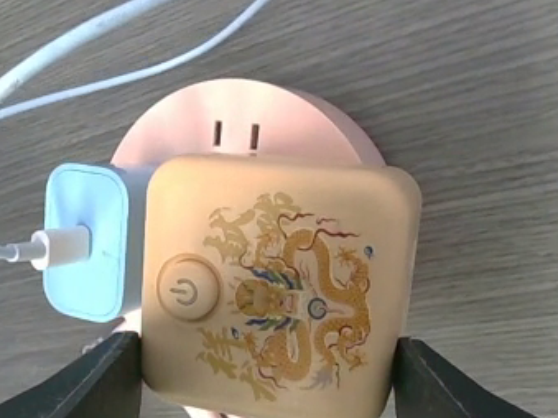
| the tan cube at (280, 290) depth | 13.0 centimeters |
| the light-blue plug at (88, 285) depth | 17.4 centimeters |
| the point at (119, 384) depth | 11.6 centimeters |
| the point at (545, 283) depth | 19.5 centimeters |
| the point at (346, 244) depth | 12.8 centimeters |
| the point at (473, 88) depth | 20.7 centimeters |
